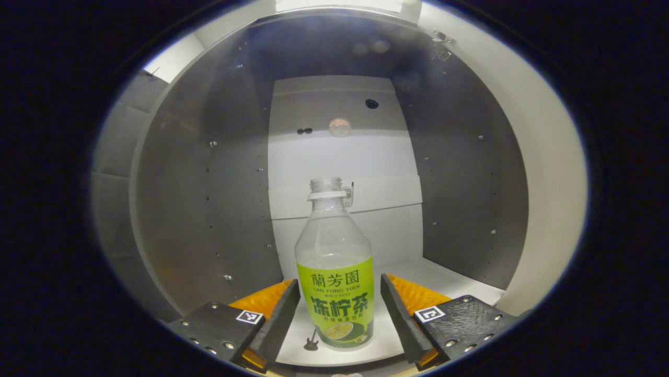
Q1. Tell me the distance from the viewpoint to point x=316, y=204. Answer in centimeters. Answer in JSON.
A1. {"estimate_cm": 12.5}

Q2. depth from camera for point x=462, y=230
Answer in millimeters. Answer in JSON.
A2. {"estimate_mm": 238}

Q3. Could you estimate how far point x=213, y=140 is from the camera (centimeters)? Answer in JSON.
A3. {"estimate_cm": 14.8}

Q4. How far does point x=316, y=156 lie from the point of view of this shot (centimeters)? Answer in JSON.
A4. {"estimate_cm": 36.6}

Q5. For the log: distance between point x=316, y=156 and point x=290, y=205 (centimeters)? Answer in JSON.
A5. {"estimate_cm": 13.5}

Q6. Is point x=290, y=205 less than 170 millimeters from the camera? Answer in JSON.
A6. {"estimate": false}

